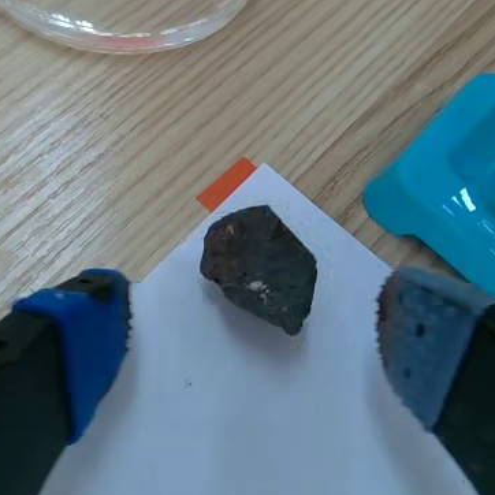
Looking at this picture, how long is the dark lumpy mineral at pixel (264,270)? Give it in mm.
28 mm
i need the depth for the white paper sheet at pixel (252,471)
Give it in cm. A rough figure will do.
12 cm
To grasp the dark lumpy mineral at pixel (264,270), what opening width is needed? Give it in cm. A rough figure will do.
2 cm
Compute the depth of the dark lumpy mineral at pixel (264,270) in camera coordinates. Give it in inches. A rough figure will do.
5 in
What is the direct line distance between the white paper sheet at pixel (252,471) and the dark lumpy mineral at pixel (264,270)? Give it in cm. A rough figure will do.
4 cm
